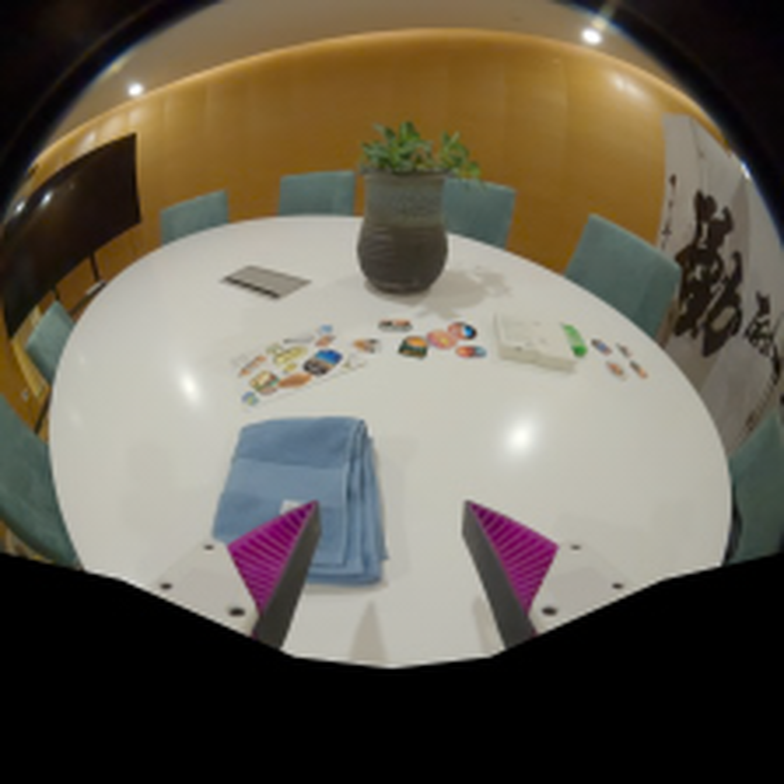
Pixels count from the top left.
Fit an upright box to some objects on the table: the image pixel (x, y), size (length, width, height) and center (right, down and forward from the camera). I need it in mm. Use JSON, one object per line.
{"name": "blue folded cloth", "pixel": [278, 467], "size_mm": [169, 164, 64], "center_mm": [-94, 113, 290]}

